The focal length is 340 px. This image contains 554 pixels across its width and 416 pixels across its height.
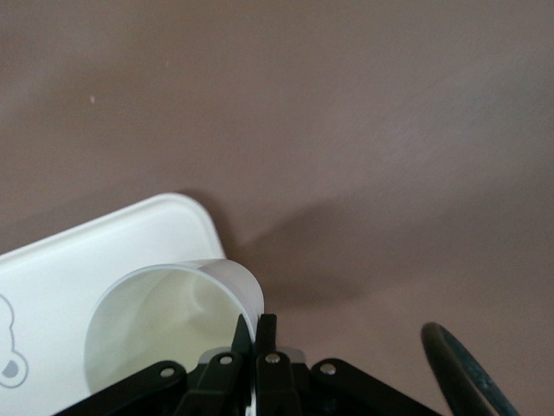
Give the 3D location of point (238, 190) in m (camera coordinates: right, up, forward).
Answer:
(-0.030, 0.014, 0.250)

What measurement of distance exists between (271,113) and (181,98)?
0.225 ft

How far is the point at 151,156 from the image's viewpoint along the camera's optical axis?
0.832 ft

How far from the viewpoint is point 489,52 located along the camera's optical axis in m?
0.230

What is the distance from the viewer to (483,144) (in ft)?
0.767

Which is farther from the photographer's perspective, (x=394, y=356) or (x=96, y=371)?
(x=394, y=356)

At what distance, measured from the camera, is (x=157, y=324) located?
0.184 m

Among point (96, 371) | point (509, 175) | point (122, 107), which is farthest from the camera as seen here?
point (122, 107)

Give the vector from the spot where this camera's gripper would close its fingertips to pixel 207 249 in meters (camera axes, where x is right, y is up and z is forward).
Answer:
(-0.043, 0.030, 0.086)

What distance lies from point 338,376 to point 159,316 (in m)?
0.119

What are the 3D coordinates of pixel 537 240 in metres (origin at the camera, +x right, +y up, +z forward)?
(0.182, -0.022, 0.234)

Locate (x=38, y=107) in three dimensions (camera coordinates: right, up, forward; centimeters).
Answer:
(-18.8, 7.9, 25.9)

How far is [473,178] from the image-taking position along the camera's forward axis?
235 millimetres

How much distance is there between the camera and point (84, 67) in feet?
0.834

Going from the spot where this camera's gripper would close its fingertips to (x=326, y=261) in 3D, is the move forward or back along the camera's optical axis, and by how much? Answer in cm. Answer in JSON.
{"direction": "forward", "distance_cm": 8.3}

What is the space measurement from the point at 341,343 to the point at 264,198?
0.122m

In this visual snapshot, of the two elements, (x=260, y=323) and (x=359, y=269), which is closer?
(x=260, y=323)

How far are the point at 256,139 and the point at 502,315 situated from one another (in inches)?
8.60

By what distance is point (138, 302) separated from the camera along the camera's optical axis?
16.9 cm

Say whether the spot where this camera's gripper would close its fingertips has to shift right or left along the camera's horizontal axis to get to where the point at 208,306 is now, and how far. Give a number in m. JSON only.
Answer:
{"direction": "left", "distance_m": 0.035}

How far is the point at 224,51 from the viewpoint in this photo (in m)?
0.245

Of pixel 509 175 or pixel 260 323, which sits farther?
pixel 509 175

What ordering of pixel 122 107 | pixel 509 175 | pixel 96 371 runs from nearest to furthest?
pixel 96 371
pixel 509 175
pixel 122 107

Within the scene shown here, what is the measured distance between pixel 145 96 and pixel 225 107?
0.062 metres

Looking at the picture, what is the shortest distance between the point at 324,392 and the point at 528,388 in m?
0.225

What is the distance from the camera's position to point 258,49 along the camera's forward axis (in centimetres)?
24.3

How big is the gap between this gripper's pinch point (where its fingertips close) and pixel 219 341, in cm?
6.1
